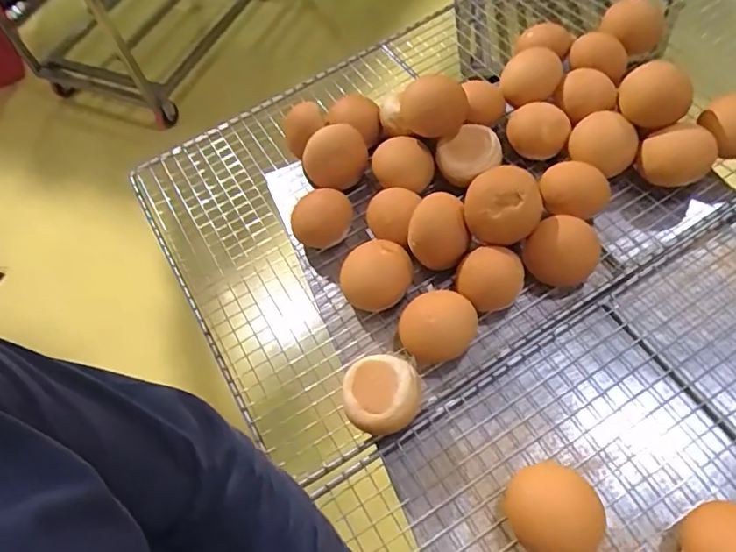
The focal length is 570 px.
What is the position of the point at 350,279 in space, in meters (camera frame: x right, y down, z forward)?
(-0.021, 0.005, 0.666)

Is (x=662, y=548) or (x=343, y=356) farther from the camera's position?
(x=343, y=356)

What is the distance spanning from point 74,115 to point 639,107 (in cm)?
220.4

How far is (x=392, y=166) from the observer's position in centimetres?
73.3

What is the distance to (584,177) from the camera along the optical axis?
0.635m

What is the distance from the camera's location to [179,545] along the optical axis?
0.374m

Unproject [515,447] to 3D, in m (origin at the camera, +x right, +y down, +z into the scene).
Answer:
(0.144, 0.167, 0.559)

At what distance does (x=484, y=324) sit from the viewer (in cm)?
63.0

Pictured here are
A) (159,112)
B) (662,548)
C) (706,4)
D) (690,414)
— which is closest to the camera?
(662,548)

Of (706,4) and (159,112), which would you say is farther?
(159,112)

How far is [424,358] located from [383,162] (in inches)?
10.82

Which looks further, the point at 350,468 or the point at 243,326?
the point at 243,326

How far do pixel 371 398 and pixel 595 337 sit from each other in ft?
0.806

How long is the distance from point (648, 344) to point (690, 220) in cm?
16.9

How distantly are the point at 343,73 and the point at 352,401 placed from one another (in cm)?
53.1

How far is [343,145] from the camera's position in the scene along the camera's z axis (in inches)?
29.02

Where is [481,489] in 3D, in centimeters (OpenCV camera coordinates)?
(10.7, 20.1, 54.1)

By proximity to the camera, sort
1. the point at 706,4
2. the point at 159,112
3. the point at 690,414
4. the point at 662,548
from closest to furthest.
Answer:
the point at 662,548, the point at 690,414, the point at 706,4, the point at 159,112

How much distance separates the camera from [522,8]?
1650 mm

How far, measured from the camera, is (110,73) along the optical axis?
1.943 metres

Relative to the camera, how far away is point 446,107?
684 millimetres

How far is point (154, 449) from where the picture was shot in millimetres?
327

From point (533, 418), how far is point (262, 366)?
0.294 metres
